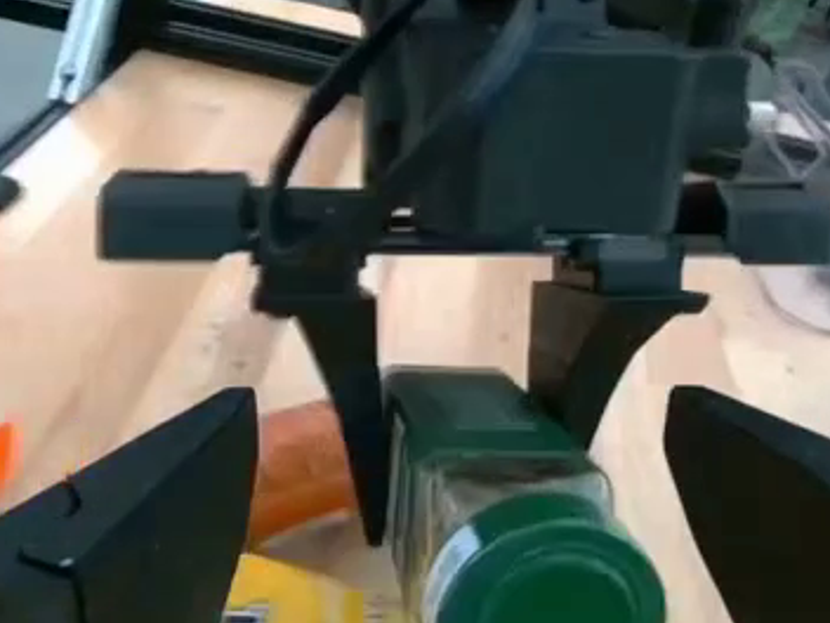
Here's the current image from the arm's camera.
Along the gripper's pointing direction, the green-lidded jar at <531, 584> lies ahead of the fingertips by 0.5 inches.
To be aimed dead at the green-lidded jar at <531, 584>, I should move in my camera view down.
Measured left/right from the fingertips, the green-lidded jar at <531, 584> sits 0.6 inches to the right.
